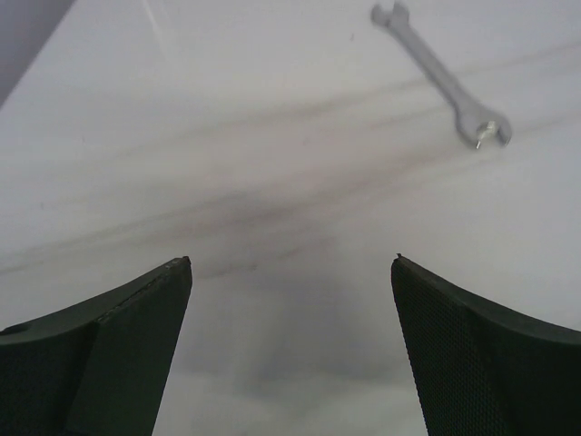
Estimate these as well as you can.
Question: am i right that the surface at (226, 156) is further from camera than the surface at (259, 21)
Return a boolean.
Answer: false

Question: is the surface at (236, 71) behind the surface at (256, 230) depth-wise
Return a boolean.
Answer: true

Question: How far away from the viewer does the surface at (452, 110) sit? Answer in millimetres. Roughly is fine. Leave out the unit.
Answer: 239

Question: Does the surface at (227, 309) appear deeper in the image than the surface at (232, 158)? Return a boolean.
Answer: false

Question: Can you estimate how far the surface at (232, 158) is from the surface at (226, 156)? Answer in millimetres. Roughly is fine. Leave out the unit.
Answer: 5

